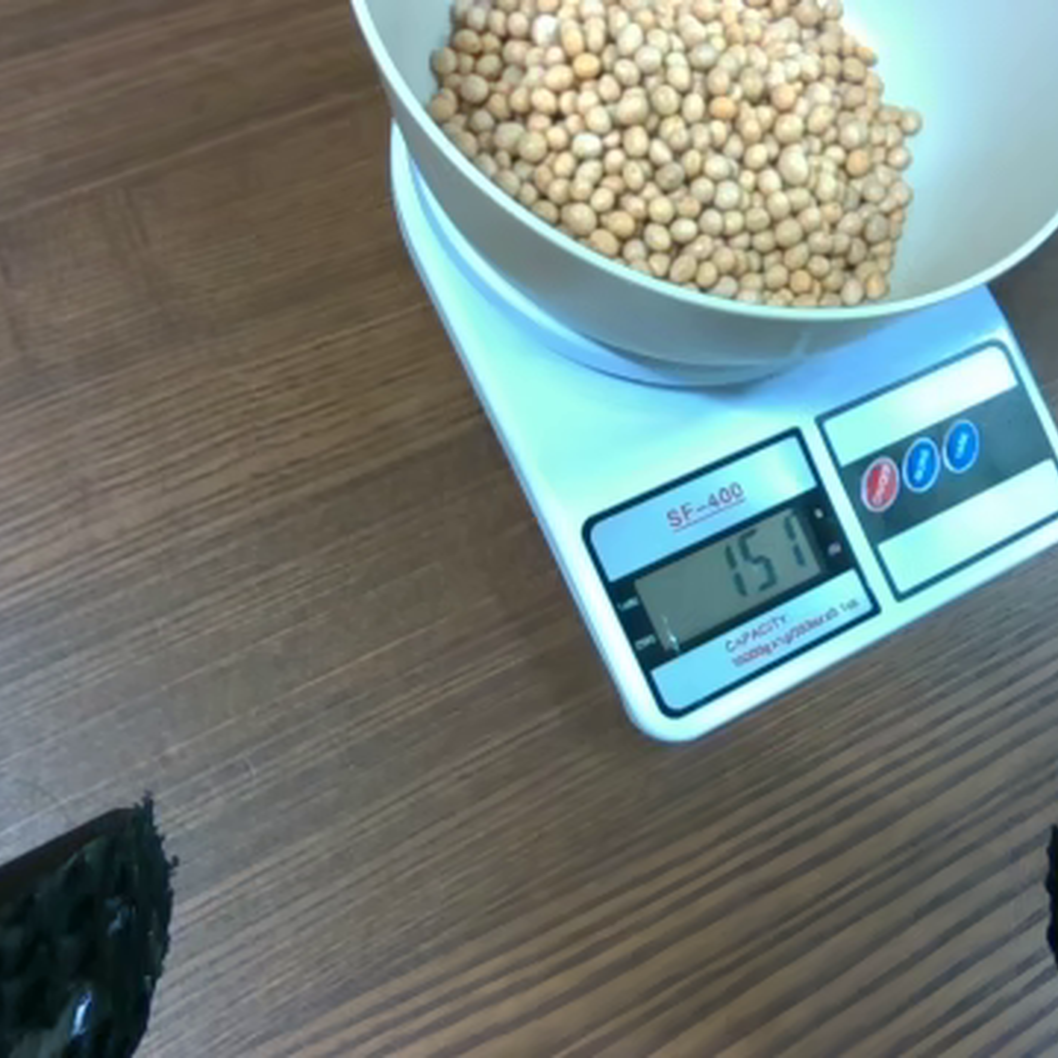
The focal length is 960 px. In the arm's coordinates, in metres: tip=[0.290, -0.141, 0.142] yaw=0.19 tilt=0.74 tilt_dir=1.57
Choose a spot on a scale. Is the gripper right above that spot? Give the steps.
Scale: at (780, 509)
Going straight down, the gripper lands at: (526, 820)
Offset right in the image ~ 0.063 m
Offset up in the image ~ 0.080 m
Image right, in the arm's axes = (cos(yaw), sin(yaw)) = (cos(0.19), sin(0.19)) = (0.982, 0.189)
Image up, in the arm's axes = (-sin(yaw), cos(yaw)) = (-0.189, 0.982)
Move = offset right * image right + offset up * image up = 0.063 * (0.982, 0.189) + 0.080 * (-0.189, 0.982) = (0.047, 0.090) m
New position = tip + move = (0.290, -0.141) + (0.047, 0.090) = (0.337, -0.051) m
Distance to move = sqrt(0.047**2 + 0.090**2) = 0.102 m
Lined up (within 0.02 m)? 0.102 >= 0.02, so no
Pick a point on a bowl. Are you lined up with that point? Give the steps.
Bowl: at (1000, 69)
Going straight down, the gripper lands at: (526, 820)
Offset right in the image ~ 0.106 m
Offset up in the image ~ 0.182 m
Image right, in the arm's axes = (cos(yaw), sin(yaw)) = (cos(0.19), sin(0.19)) = (0.982, 0.189)
Image up, in the arm's axes = (-sin(yaw), cos(yaw)) = (-0.189, 0.982)
Move = offset right * image right + offset up * image up = 0.106 * (0.982, 0.189) + 0.182 * (-0.189, 0.982) = (0.070, 0.199) m
New position = tip + move = (0.290, -0.141) + (0.070, 0.199) = (0.360, 0.058) m
Distance to move = sqrt(0.070**2 + 0.199**2) = 0.211 m
Lined up (within 0.02 m)? 0.211 >= 0.02, so no
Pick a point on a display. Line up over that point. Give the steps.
Display: at (753, 562)
Going straight down, the gripper lands at: (526, 820)
Offset right in the image ~ 0.056 m
Offset up in the image ~ 0.066 m
Image right, in the arm's axes = (cos(yaw), sin(yaw)) = (cos(0.19), sin(0.19)) = (0.982, 0.189)
Image up, in the arm's axes = (-sin(yaw), cos(yaw)) = (-0.189, 0.982)
Move = offset right * image right + offset up * image up = 0.056 * (0.982, 0.189) + 0.066 * (-0.189, 0.982) = (0.043, 0.075) m
New position = tip + move = (0.290, -0.141) + (0.043, 0.075) = (0.333, -0.066) m
Distance to move = sqrt(0.043**2 + 0.075**2) = 0.086 m
Lined up before moving (within 0.02 m)? 0.086 >= 0.02, so no
